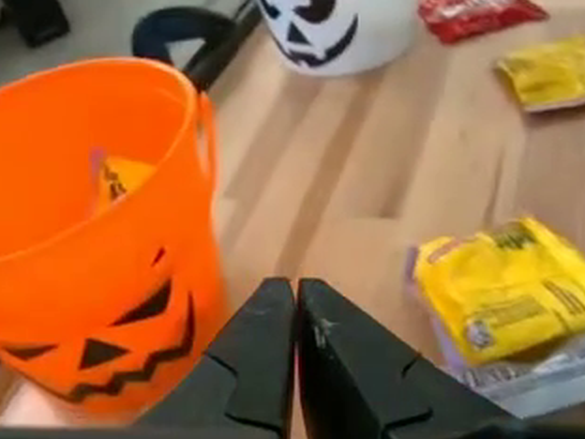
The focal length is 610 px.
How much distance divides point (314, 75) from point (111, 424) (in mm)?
302

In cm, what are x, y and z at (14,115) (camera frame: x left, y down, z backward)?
(14.3, -5.3, -29.9)

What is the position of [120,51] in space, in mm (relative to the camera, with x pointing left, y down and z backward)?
(798, -778, -2743)

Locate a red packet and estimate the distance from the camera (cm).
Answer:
[480,8], 47.9 cm

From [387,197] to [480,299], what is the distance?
10.6cm

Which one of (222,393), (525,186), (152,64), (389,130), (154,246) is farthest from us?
(389,130)

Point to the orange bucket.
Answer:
(42, 237)

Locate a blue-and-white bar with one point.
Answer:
[572, 376]

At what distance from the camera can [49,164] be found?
1.036 ft

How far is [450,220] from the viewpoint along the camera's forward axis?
1.081ft

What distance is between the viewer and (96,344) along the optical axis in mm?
238

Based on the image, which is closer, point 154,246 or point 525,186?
point 154,246

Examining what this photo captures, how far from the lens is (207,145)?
246 mm

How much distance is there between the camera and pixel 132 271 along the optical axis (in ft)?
0.727

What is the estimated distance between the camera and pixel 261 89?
1.558ft

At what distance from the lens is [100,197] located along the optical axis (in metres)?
0.326

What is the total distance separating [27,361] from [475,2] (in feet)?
1.369

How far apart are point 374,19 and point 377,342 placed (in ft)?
1.275

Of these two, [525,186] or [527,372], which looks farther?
[525,186]

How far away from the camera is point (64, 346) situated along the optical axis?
0.233m
